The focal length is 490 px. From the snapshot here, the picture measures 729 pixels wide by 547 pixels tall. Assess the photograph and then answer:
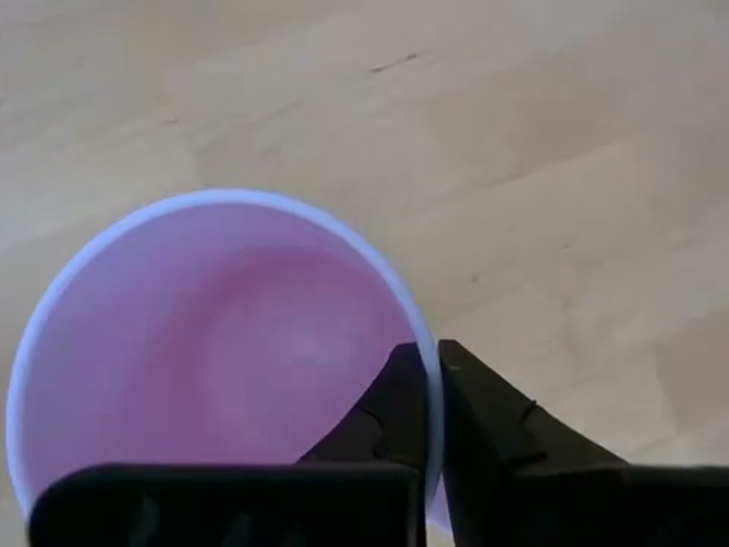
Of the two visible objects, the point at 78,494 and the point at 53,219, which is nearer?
the point at 78,494

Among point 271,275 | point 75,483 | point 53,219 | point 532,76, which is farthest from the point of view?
point 532,76

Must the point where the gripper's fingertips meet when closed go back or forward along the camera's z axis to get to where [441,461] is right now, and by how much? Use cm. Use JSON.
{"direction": "back", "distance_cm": 2.8}

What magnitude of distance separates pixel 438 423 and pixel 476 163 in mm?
169

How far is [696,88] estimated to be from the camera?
0.242 m

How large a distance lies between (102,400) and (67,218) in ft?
0.406

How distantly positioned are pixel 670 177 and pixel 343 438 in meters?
0.245

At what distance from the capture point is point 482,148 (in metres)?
0.227

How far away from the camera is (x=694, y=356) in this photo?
24.4 centimetres

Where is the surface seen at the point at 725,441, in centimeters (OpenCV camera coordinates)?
(18.6, 8.6, 24.8)

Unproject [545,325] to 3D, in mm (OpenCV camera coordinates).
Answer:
(87, 25, 233)

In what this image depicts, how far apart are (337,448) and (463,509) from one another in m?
0.023

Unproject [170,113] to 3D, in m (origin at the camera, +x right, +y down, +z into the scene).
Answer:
(-0.082, -0.068, 0.208)

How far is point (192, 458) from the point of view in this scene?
132mm

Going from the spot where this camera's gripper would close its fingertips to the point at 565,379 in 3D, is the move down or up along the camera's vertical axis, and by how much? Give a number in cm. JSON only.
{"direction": "down", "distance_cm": 3.1}

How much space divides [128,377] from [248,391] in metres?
0.040

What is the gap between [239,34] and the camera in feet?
0.695

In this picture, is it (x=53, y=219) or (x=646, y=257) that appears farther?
(x=646, y=257)

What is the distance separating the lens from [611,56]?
0.773 ft

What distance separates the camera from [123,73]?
0.674ft

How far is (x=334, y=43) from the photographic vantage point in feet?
0.713

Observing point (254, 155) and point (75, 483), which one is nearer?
point (75, 483)

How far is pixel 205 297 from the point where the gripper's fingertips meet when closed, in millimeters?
62

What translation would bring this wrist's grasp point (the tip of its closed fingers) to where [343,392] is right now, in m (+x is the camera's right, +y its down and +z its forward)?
(-0.018, 0.017, 0.045)

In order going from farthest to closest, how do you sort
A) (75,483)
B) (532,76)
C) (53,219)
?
(532,76)
(53,219)
(75,483)

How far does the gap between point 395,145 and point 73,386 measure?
6.39 inches

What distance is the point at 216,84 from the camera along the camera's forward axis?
0.692ft
